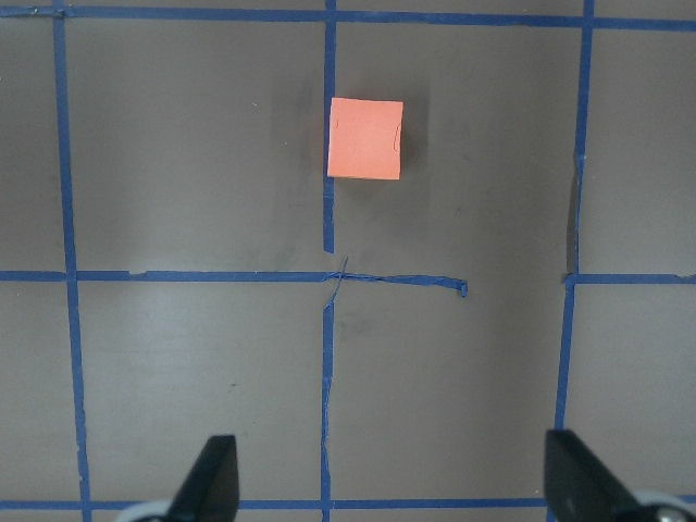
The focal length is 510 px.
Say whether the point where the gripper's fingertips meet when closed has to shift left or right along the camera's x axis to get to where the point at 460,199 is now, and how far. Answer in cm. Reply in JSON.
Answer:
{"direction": "right", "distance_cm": 9.4}

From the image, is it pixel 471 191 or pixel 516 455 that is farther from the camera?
pixel 516 455

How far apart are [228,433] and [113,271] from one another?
195 millimetres

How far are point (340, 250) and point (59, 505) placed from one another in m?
0.390

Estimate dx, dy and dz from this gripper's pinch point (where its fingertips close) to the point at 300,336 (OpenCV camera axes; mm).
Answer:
(-60, 15, 335)

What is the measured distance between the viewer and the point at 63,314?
1.592ft

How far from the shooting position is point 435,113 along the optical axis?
1.539ft

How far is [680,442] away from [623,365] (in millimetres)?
108

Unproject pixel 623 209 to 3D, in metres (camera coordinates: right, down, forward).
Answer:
(0.265, -0.052, 0.486)

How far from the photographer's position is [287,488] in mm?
519

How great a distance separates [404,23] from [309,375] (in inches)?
13.54

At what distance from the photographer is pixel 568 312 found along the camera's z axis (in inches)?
19.69

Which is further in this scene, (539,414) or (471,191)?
(539,414)

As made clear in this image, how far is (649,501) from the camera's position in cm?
53.3

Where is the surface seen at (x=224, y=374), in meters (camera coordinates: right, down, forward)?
(-0.123, 0.111, 0.499)

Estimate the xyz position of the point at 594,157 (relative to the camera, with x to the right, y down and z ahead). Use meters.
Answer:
(0.232, -0.100, 0.478)

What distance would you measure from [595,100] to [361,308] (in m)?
0.294

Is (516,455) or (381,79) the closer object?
(381,79)

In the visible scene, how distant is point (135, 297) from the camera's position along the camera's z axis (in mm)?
485

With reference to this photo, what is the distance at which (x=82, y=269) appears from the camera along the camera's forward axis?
0.479 meters

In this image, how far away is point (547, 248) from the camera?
0.490 meters

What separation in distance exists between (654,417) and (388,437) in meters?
0.275

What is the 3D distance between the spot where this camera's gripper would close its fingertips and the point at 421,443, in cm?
38.2

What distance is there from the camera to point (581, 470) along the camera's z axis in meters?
0.122

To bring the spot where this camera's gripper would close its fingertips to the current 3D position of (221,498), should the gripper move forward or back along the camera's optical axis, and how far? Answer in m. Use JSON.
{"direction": "back", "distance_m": 0.033}
